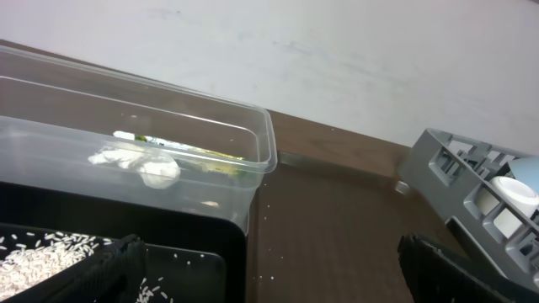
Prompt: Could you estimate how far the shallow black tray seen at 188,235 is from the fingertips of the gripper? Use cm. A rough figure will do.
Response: 19 centimetres.

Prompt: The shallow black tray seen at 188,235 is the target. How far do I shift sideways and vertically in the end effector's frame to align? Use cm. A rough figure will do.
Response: Left by 8 centimetres; down by 12 centimetres.

